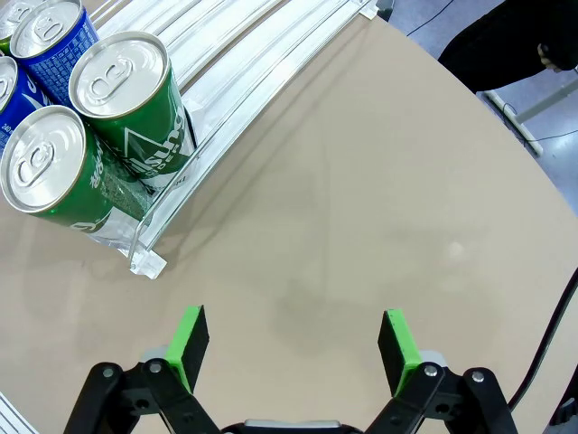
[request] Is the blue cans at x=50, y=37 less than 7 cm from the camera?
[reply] No
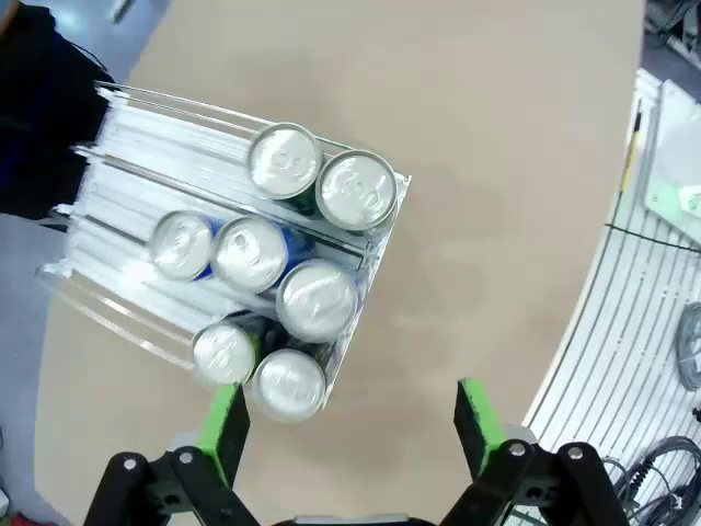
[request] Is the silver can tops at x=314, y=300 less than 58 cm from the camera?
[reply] Yes
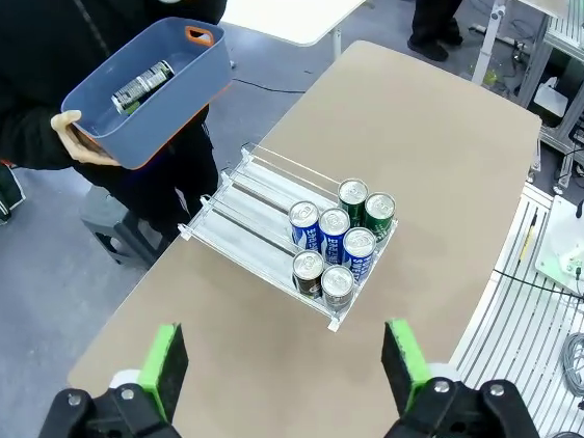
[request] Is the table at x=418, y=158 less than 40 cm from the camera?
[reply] No
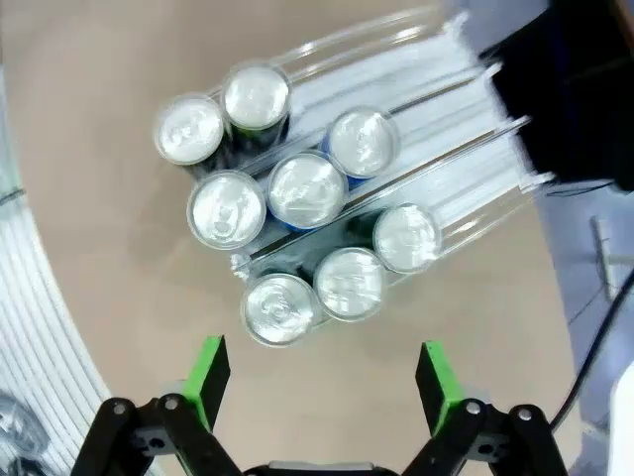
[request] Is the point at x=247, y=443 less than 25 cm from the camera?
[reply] No
